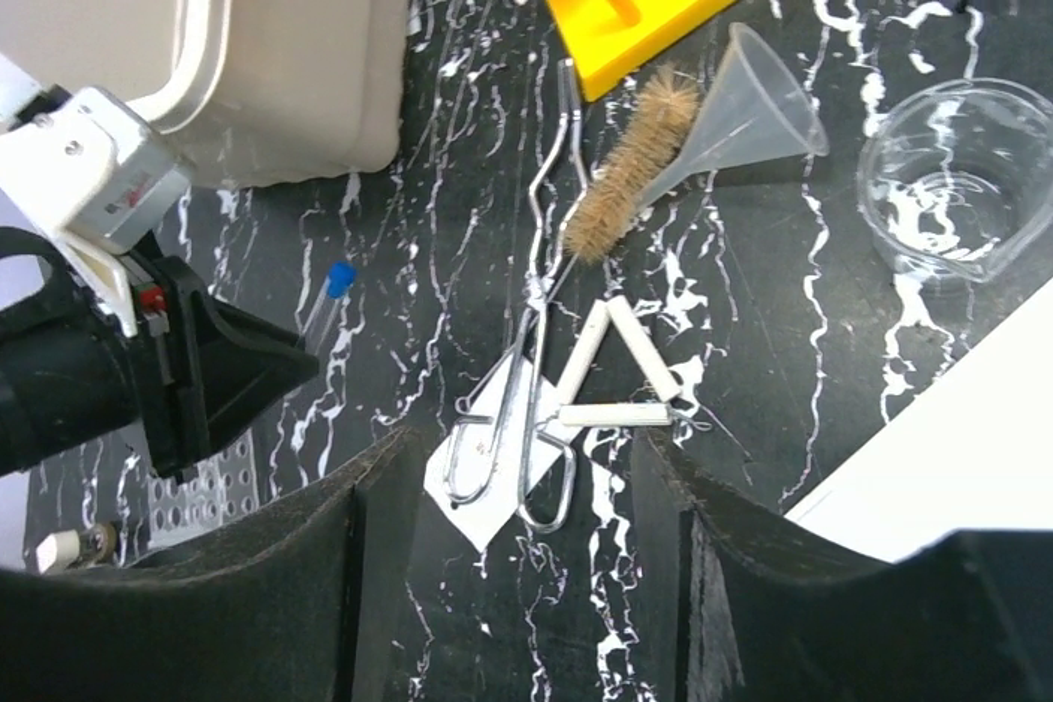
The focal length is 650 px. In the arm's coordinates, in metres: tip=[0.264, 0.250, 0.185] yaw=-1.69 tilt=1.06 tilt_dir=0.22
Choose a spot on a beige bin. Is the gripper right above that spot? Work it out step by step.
Beige bin: at (263, 78)
Where the gripper would land: (724, 434)
Gap right in the image ≈ -0.163 m
Gap up in the image ≈ 0.156 m
Image right, in the arm's axes = (cos(yaw), sin(yaw)) = (cos(-1.69), sin(-1.69)) = (-0.119, -0.993)
Image up, in the arm's axes = (-sin(yaw), cos(yaw)) = (0.993, -0.119)
Move = gap right · image right + gap up · image up = -0.163 · (-0.119, -0.993) + 0.156 · (0.993, -0.119) = (0.174, 0.143) m
Goal = tip + move = (0.264, 0.250) + (0.174, 0.143) = (0.438, 0.393) m
Length of the move = √(0.174² + 0.143²) = 0.225 m
Lined up (within 0.02 m)? 0.225 ≥ 0.02, so no
